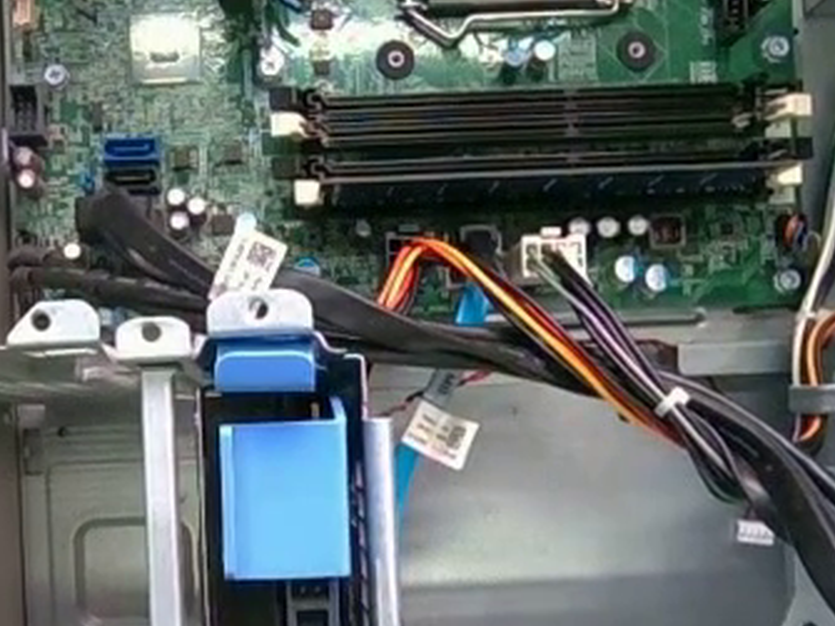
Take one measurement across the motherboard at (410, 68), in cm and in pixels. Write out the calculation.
True span ≈ 24.3 cm
Edge pixels: (11, 68), (796, 68)
Span in pixels = 796 - 11 = 785 px
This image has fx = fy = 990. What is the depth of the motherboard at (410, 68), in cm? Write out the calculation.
Distance = focal length × true span / span in pixels = 990 × 24.3 / 785 = 30.6 cm
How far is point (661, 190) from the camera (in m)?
0.296
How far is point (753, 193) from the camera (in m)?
0.299
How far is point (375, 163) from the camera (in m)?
0.297
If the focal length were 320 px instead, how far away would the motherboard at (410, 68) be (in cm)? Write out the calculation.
Distance = focal length × true span / span in pixels = 320 × 24.3 / 785 = 9.9 cm
